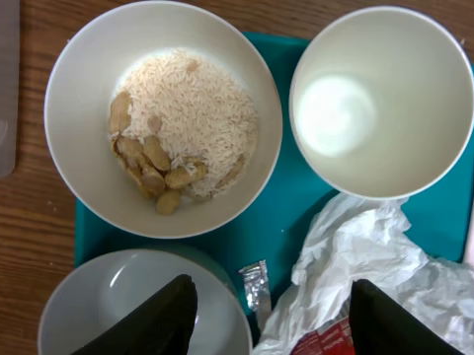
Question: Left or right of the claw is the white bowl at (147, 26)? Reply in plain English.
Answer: The lateral correction needed for the white bowl at (147, 26) is to the left.

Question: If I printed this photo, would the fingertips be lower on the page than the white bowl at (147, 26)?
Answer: Yes.

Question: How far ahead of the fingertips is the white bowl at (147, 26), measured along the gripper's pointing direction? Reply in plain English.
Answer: Measured along the approach axis, the fingertips are short of the white bowl at (147, 26) by 11.7 centimeters.

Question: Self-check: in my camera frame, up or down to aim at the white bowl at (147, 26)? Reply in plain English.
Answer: Going by the hand-eye camera, the hand must shift toward the white bowl at (147, 26) up.

